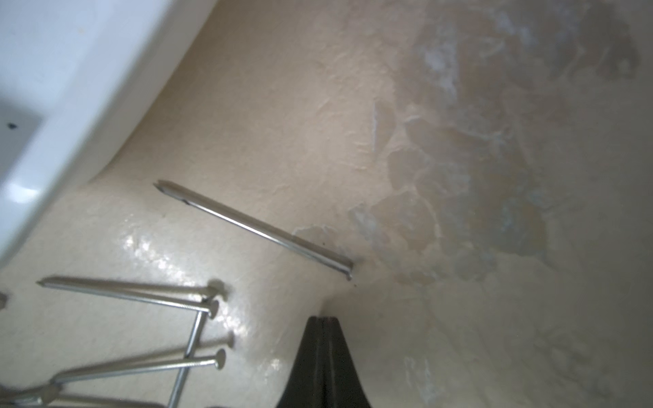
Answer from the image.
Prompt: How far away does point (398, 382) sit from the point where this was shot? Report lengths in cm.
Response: 10.5 cm

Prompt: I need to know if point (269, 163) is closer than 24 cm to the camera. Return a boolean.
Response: true

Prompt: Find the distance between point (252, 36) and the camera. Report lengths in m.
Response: 0.094 m

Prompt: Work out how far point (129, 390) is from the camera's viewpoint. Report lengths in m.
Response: 0.099 m

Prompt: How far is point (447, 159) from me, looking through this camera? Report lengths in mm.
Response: 101 mm

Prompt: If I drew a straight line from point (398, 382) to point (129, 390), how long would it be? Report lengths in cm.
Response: 11.9 cm

